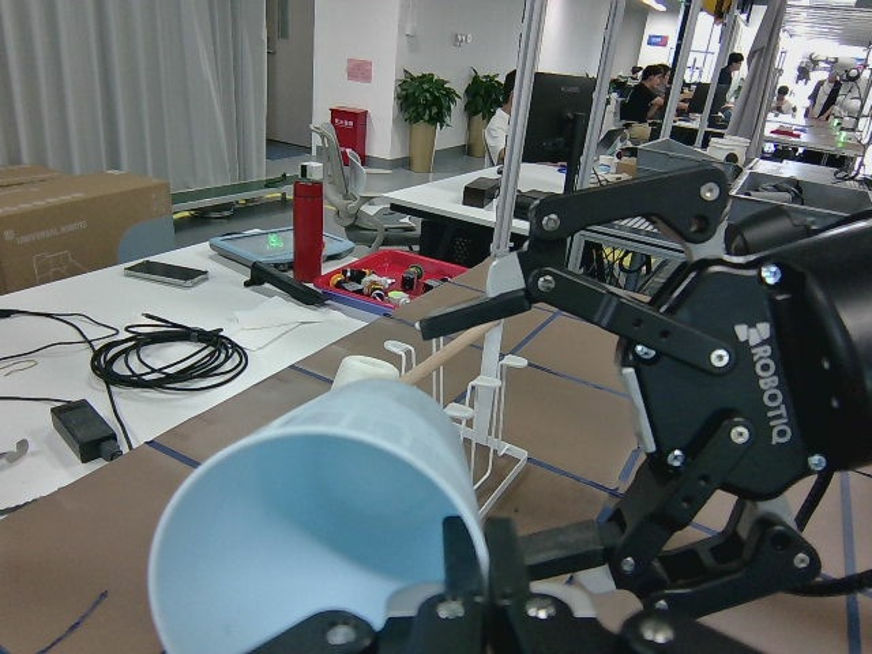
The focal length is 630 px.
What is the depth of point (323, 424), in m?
0.149
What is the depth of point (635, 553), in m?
0.206
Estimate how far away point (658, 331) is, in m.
0.190
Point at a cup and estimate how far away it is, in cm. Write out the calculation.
Location: (359, 367)
Endpoints: (337, 373), (391, 364)
Size in the image = √((391 − 337)² + (373 − 364)²) = 55 px
True size ≈ 5.2 cm
Depth = focal length × true size / size in the image = 630 × 5.2 / 55 = 59.6 cm
